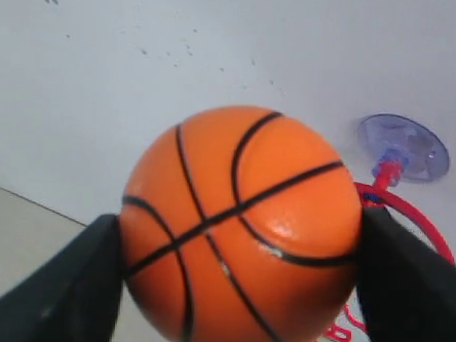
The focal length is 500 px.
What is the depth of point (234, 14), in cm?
22.1
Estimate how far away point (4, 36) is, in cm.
38.1
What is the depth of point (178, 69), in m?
0.276
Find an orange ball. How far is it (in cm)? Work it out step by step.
Pixel: (241, 215)
Edges: (120, 221), (357, 246)
Span in pixels = sqrt((357 - 120)^2 + (246 - 221)^2) = 238 px
True span: about 5.2 cm
Distance from the camera = focal length * true span / span in pixels = 500 * 5.2 / 238 = 10.9 cm
